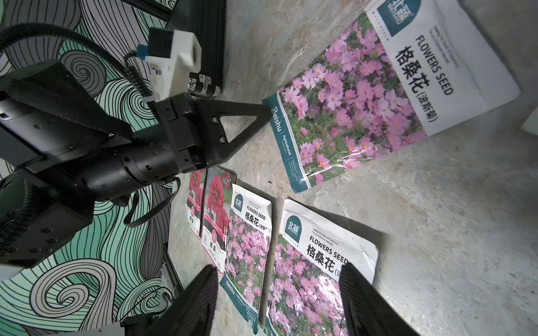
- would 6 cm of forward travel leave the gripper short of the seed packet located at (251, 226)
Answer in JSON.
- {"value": true}
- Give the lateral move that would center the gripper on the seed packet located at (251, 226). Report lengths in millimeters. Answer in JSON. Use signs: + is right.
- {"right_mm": -33}
